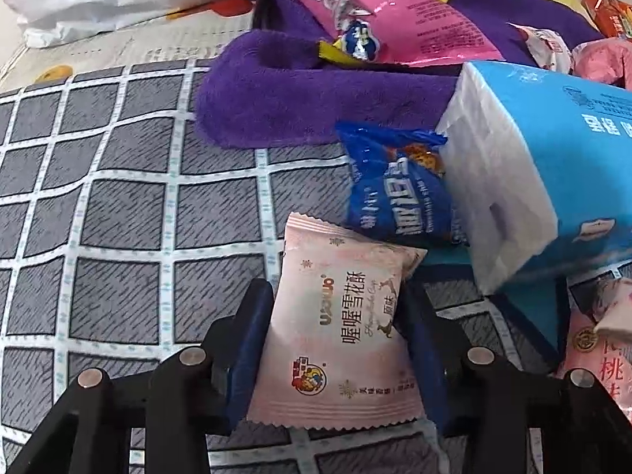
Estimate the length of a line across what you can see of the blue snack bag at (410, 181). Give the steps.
True span ~ 3.8 cm
Edge pixels: (350, 186), (444, 179)
Span in pixels = sqrt((444 - 350)**2 + (186 - 179)**2) = 94 px
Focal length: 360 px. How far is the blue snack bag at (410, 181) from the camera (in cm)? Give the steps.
Depth = focal length * true span / span in pixels = 360 * 3.8 / 94 = 14.6 cm
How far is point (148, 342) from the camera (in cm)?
10.7
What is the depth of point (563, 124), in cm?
10.9
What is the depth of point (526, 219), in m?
0.104
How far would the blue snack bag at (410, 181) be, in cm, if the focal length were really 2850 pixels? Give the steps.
Depth = focal length * true span / span in pixels = 2850 * 3.8 / 94 = 115.2 cm
